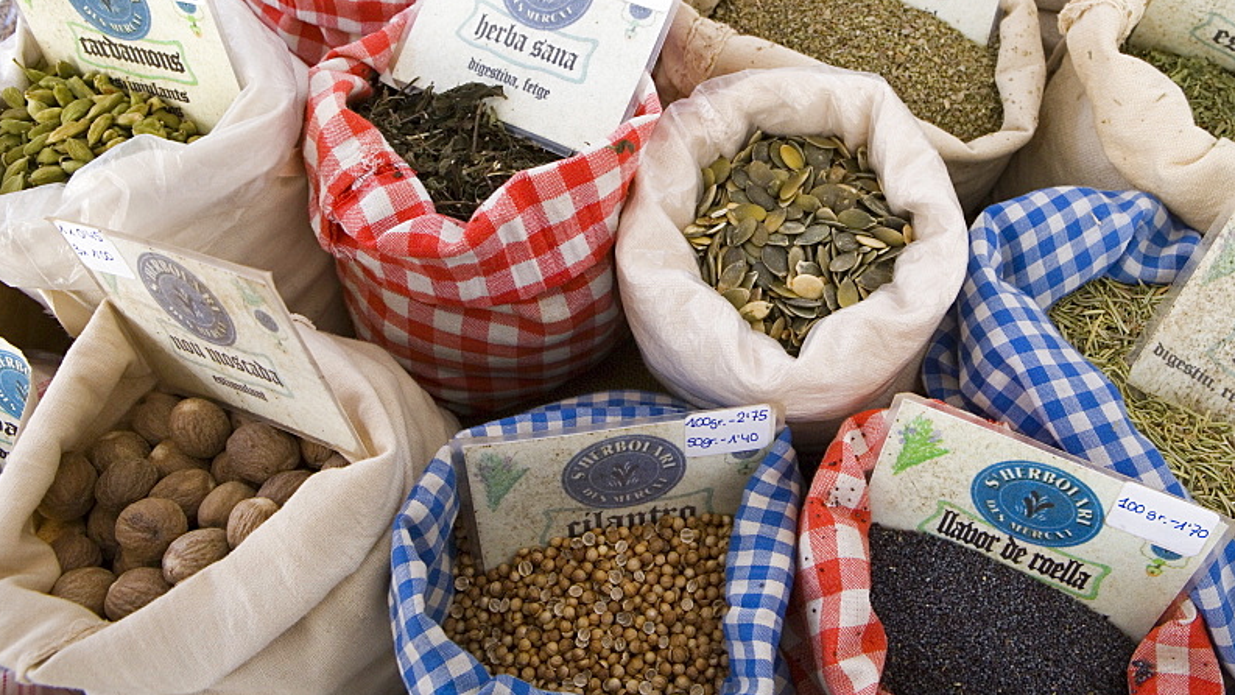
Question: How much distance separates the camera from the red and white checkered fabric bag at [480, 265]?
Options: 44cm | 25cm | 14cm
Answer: 44cm

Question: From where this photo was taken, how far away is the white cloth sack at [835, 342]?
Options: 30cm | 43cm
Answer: 43cm

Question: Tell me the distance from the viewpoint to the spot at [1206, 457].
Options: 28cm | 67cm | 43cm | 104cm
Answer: 43cm

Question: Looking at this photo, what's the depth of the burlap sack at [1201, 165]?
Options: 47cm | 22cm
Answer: 47cm

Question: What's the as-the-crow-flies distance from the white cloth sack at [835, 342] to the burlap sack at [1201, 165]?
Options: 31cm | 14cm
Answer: 14cm

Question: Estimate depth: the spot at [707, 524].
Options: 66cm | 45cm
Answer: 45cm

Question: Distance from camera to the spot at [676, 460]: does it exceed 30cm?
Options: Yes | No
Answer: Yes

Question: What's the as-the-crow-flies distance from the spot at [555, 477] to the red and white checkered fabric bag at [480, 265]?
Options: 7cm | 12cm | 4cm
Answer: 7cm

